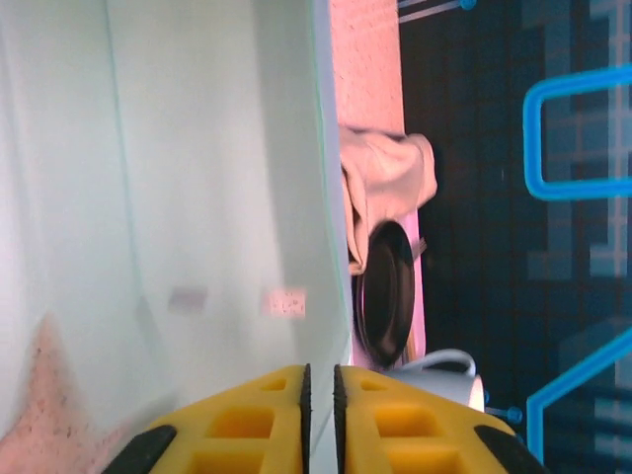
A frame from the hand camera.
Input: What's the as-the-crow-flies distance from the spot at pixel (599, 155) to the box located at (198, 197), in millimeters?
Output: Roughly 434 mm.
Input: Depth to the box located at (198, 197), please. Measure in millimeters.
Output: That's 199 mm.
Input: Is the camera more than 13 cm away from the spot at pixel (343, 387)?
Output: No
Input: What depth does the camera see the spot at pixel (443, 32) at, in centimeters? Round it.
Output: Its depth is about 47 cm.
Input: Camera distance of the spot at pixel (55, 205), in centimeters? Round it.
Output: Maybe 15 cm.
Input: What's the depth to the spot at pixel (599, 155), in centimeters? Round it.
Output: I'd estimate 42 cm.
